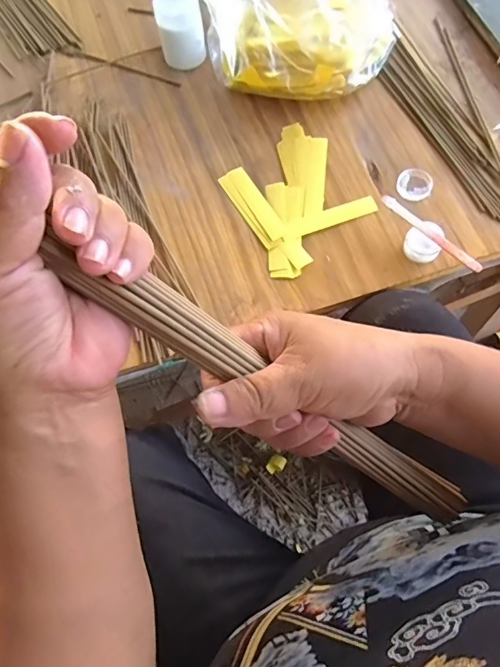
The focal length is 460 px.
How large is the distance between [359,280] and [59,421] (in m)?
0.350

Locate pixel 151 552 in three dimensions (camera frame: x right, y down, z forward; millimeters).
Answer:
(-77, 171, 355)

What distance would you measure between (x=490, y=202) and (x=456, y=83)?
7.02 inches

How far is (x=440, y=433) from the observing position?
10.38 inches

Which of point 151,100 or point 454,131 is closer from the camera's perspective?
point 454,131

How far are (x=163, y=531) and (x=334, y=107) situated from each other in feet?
1.674

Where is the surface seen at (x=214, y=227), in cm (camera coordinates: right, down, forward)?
(-3.8, -11.5, 51.7)

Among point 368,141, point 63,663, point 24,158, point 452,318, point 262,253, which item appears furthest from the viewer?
point 368,141

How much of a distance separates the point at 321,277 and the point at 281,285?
42mm

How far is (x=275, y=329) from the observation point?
237 mm

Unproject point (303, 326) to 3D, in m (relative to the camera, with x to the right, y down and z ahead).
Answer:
(0.027, -0.003, 0.234)

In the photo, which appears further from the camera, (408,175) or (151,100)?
(151,100)

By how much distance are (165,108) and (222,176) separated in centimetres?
13.1

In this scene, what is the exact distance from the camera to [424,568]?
0.757 ft

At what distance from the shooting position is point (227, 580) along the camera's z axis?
1.262ft

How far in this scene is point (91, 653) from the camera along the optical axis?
0.213m

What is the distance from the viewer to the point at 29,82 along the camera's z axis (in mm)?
623

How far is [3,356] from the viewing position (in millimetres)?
180

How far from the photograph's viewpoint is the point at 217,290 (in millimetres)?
483

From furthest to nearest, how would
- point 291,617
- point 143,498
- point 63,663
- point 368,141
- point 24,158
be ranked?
point 368,141 → point 143,498 → point 291,617 → point 63,663 → point 24,158

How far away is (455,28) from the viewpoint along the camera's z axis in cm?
61.0

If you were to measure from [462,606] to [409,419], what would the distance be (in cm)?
9.6
